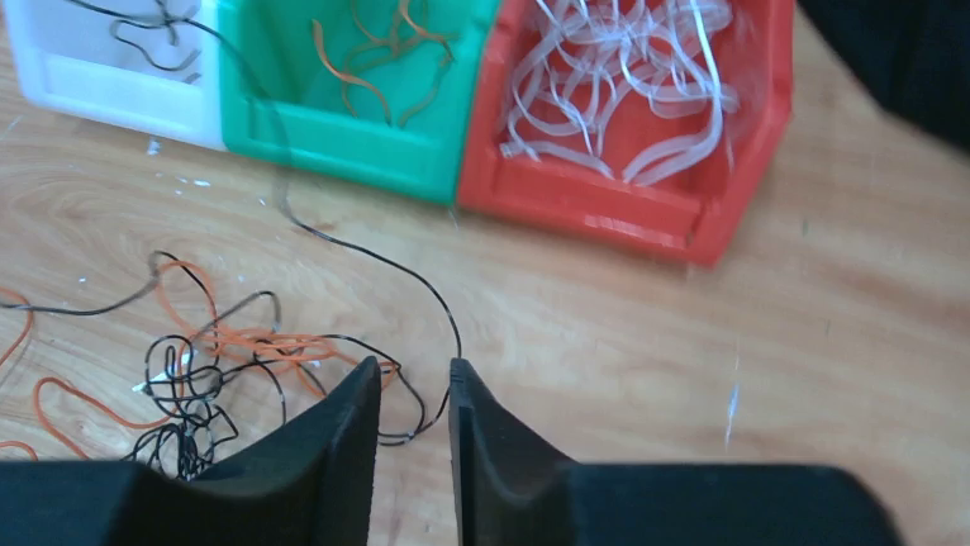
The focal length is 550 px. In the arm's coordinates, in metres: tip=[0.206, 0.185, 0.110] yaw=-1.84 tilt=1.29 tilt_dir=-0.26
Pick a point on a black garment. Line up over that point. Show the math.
Black garment: at (903, 41)
Spot straight below the gripper: (437, 438)
Error right in the picture ~ 0.251 m
Error up in the picture ~ 0.202 m
Picture right, in the arm's axes = (cos(yaw), sin(yaw)) = (cos(-1.84), sin(-1.84)) = (-0.266, -0.964)
Picture up, in the arm's axes = (-sin(yaw), cos(yaw)) = (0.964, -0.266)
Move = error right * picture right + error up * picture up = 0.251 * (-0.266, -0.964) + 0.202 * (0.964, -0.266) = (0.128, -0.296) m
New position = tip + move = (0.206, 0.185) + (0.128, -0.296) = (0.334, -0.111) m
Length of the move = sqrt(0.128**2 + (-0.296)**2) = 0.322 m
Lined up before moving (within 0.02 m)? 0.322 >= 0.02, so no
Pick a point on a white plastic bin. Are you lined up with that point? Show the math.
White plastic bin: at (90, 79)
Spot straight below the gripper: (437, 438)
Error right in the picture ~ -0.176 m
Error up in the picture ~ 0.175 m
Picture right, in the arm's axes = (cos(yaw), sin(yaw)) = (cos(-1.84), sin(-1.84)) = (-0.266, -0.964)
Picture up, in the arm's axes = (-sin(yaw), cos(yaw)) = (0.964, -0.266)
Move = error right * picture right + error up * picture up = -0.176 * (-0.266, -0.964) + 0.175 * (0.964, -0.266) = (0.216, 0.123) m
New position = tip + move = (0.206, 0.185) + (0.216, 0.123) = (0.422, 0.308) m
Length of the move = sqrt(0.216**2 + 0.123**2) = 0.249 m
Lined up (within 0.02 m)? 0.249 >= 0.02, so no
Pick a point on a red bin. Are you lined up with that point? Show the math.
Red bin: at (673, 218)
Spot straight below the gripper: (437, 438)
Error right in the picture ~ 0.104 m
Error up in the picture ~ 0.086 m
Picture right, in the arm's axes = (cos(yaw), sin(yaw)) = (cos(-1.84), sin(-1.84)) = (-0.266, -0.964)
Picture up, in the arm's axes = (-sin(yaw), cos(yaw)) = (0.964, -0.266)
Move = error right * picture right + error up * picture up = 0.104 * (-0.266, -0.964) + 0.086 * (0.964, -0.266) = (0.055, -0.123) m
New position = tip + move = (0.206, 0.185) + (0.055, -0.123) = (0.261, 0.062) m
Length of the move = sqrt(0.055**2 + (-0.123)**2) = 0.135 m
Lined up (within 0.02 m)? 0.135 >= 0.02, so no
